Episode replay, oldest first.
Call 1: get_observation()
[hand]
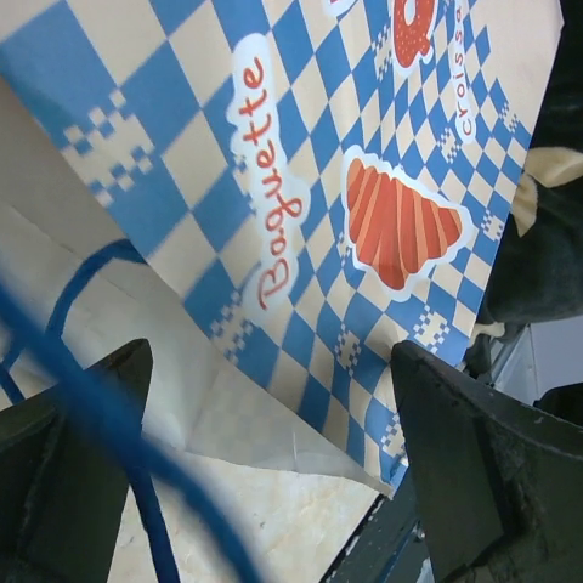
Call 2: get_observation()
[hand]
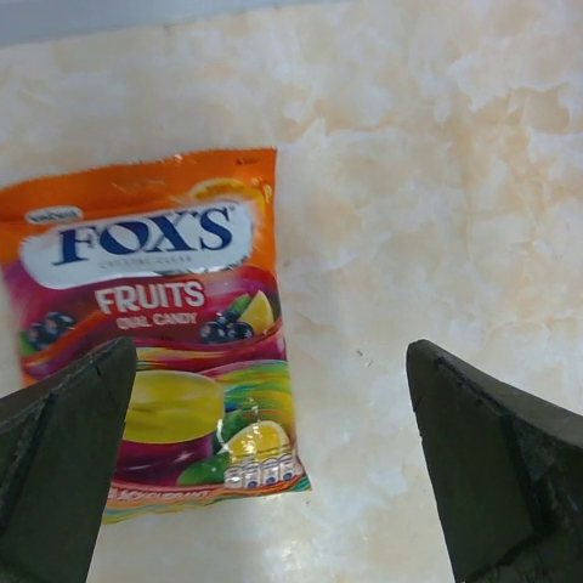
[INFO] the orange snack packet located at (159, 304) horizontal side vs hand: left
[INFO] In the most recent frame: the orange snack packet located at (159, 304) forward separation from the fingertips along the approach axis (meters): 0.043
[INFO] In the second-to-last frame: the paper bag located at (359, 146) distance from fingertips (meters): 0.067
